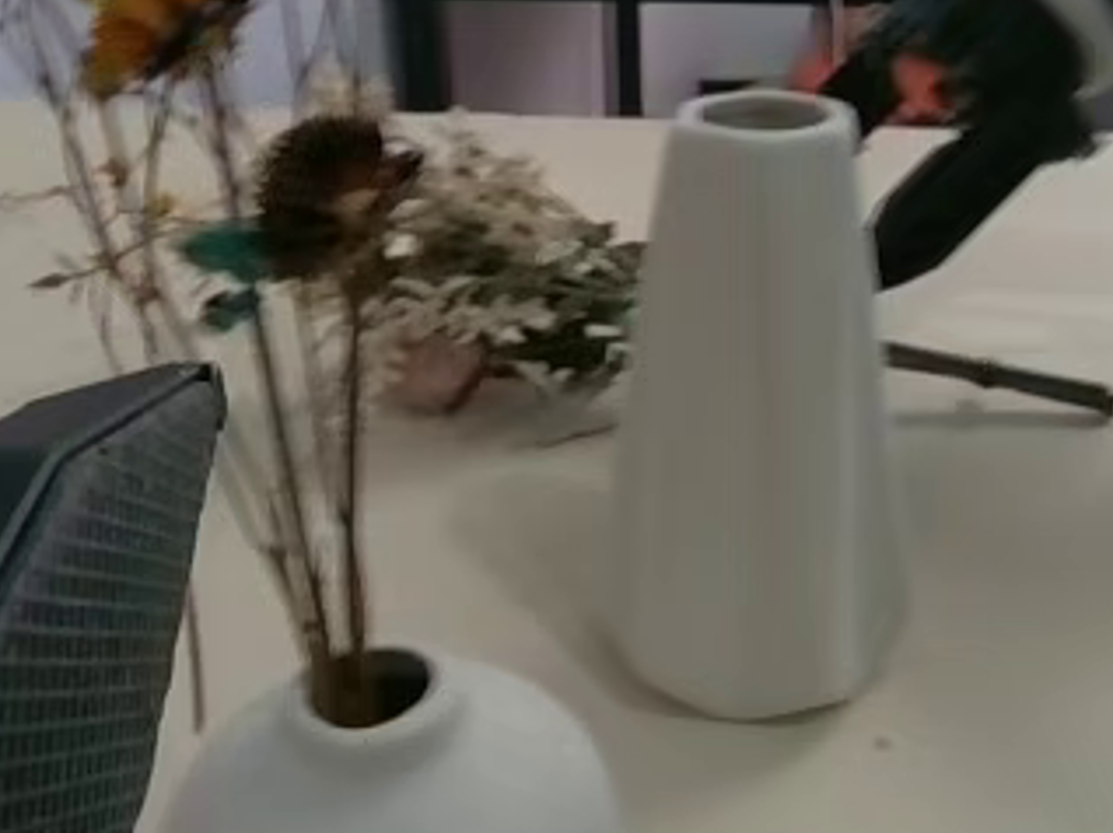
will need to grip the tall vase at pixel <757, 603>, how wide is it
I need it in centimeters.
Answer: 5.8
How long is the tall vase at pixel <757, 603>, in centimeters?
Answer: 14.7
